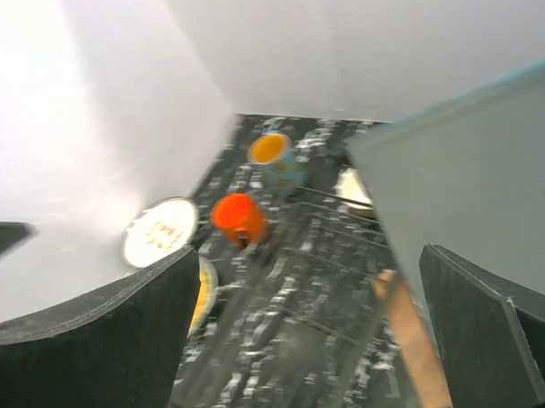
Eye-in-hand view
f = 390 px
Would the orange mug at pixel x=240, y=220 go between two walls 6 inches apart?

Yes

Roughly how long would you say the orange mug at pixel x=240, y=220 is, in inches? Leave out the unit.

4.8

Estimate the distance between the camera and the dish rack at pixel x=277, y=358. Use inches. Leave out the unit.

25.5

